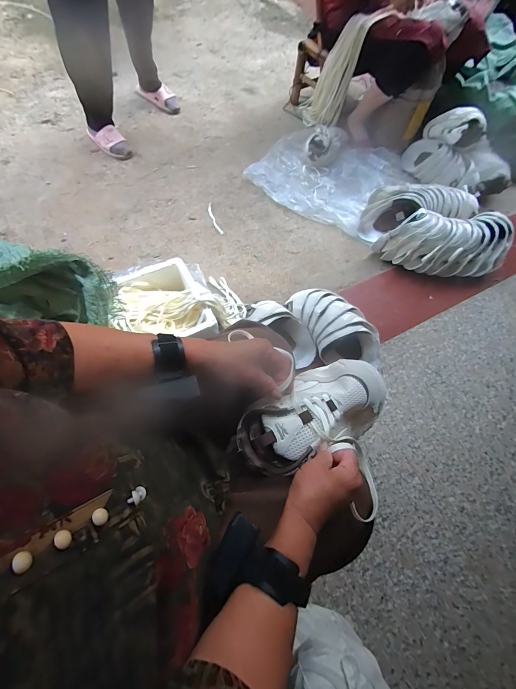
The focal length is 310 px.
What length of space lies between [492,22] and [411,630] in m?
2.352

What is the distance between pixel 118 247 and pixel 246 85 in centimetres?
122.7

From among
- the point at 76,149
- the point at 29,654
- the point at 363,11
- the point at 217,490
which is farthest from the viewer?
the point at 76,149

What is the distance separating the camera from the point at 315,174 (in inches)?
51.52

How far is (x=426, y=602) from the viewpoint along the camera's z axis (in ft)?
2.495

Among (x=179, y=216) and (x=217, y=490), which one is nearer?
(x=217, y=490)

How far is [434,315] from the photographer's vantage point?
3.482 ft

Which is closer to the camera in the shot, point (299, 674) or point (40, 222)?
point (299, 674)

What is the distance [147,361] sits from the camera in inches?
14.55

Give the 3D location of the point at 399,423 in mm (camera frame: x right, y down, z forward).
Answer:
(417, 233, 913)

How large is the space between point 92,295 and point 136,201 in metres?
0.705

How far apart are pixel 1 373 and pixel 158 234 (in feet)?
3.285

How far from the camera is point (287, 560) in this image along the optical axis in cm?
30.9

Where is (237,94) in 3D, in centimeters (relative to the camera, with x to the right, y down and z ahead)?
(-10.7, -128.0, 158.9)

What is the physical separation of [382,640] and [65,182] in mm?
1798

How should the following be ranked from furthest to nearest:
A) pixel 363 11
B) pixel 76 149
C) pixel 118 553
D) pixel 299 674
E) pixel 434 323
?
pixel 76 149, pixel 363 11, pixel 434 323, pixel 299 674, pixel 118 553

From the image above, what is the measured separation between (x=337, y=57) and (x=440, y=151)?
0.577 metres

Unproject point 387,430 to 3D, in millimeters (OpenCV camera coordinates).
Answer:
(377, 250, 901)

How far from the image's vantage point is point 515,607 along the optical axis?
0.785m

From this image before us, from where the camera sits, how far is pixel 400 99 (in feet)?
4.097

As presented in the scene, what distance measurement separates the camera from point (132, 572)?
20.6cm

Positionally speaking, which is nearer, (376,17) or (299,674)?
(299,674)

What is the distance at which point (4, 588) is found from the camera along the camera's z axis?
0.564 feet
